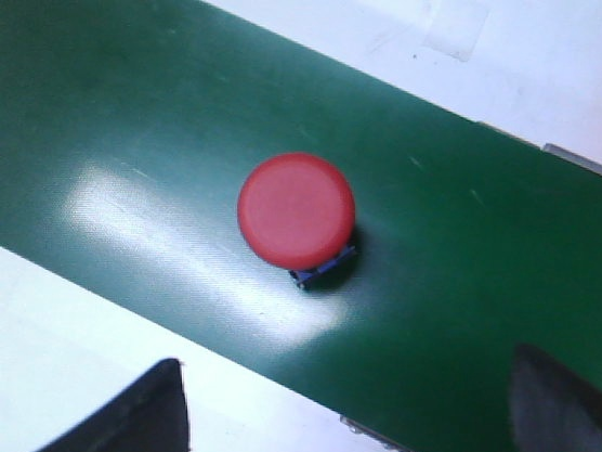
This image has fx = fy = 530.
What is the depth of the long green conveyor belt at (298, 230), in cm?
25.0
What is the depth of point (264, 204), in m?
0.169
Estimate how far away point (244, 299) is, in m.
0.243
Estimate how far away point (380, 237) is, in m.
0.246
